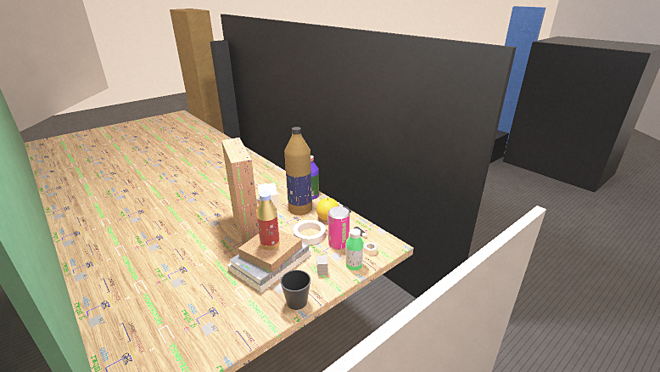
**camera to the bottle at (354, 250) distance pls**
About 102.3 cm

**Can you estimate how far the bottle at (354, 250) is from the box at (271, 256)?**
About 22.9 cm

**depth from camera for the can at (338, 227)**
About 109.5 cm

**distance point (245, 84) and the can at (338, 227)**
About 162.2 cm

